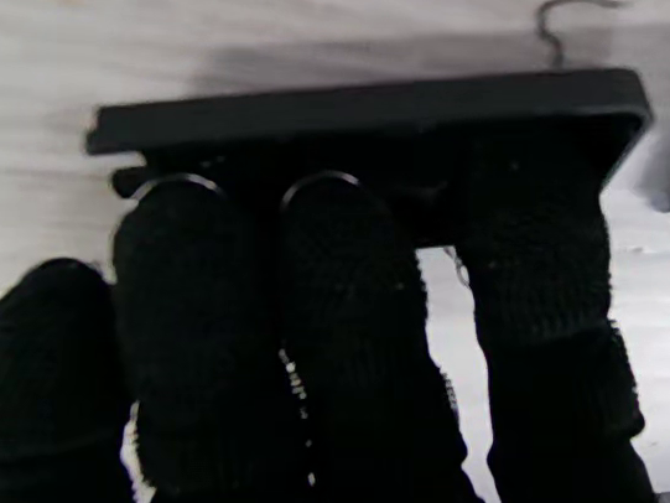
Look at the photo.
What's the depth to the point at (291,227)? About 2.4 inches
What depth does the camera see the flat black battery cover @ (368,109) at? About 2.4 inches
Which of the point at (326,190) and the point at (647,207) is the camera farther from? The point at (647,207)
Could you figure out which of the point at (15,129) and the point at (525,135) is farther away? The point at (15,129)
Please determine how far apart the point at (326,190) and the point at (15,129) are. About 1.6 inches
